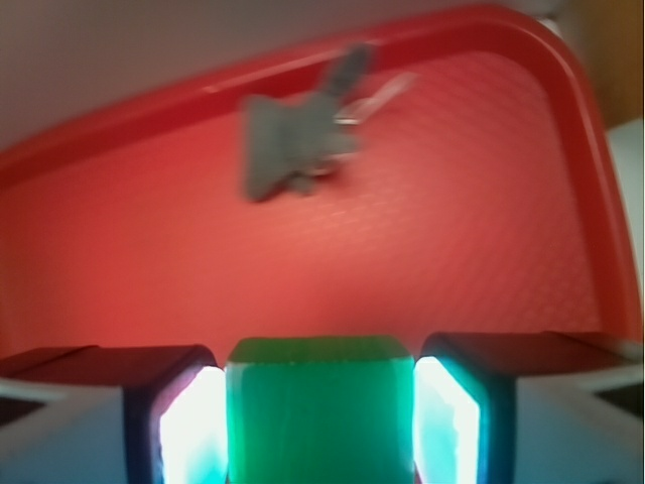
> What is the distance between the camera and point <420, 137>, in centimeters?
About 18.5 centimeters.
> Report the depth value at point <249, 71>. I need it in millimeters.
It's about 180 millimeters away.
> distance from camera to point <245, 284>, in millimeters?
Maybe 191 millimeters.
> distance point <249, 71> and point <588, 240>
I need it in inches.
About 8.5 inches.
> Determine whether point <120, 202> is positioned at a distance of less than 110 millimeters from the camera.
No
